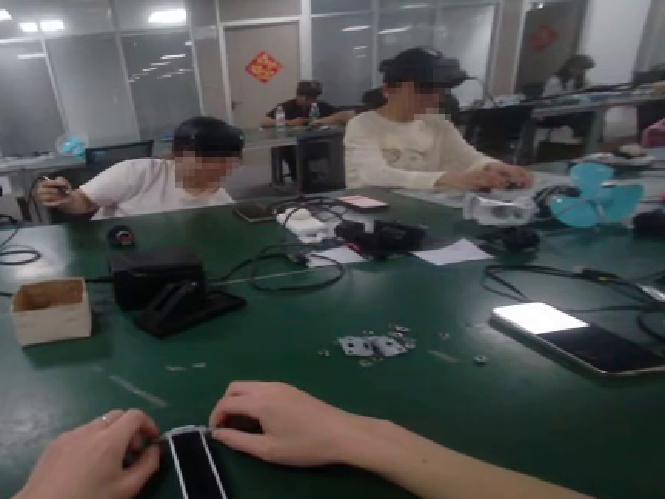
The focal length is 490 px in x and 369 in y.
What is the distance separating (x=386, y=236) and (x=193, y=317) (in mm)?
475

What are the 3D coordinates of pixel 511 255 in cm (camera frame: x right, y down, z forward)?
(28.0, 1.2, 95.6)

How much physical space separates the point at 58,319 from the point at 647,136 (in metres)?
2.715

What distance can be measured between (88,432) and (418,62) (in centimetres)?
158.2

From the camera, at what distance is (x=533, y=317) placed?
2.246 feet

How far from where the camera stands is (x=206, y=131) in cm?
122.4

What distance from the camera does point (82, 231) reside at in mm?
1164

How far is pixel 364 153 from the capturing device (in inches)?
66.61

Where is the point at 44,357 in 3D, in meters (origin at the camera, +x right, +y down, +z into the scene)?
(-0.366, 0.188, 0.558)

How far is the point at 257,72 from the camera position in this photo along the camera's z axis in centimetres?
586.4

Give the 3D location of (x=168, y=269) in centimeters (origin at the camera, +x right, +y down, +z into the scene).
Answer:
(-23.8, 4.0, 68.9)

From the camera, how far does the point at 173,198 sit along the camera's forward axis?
1369 millimetres

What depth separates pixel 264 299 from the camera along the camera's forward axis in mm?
737

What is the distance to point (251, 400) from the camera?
41.0 cm

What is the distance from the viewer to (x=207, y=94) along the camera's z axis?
213.69 inches

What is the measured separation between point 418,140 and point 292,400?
1.527 metres
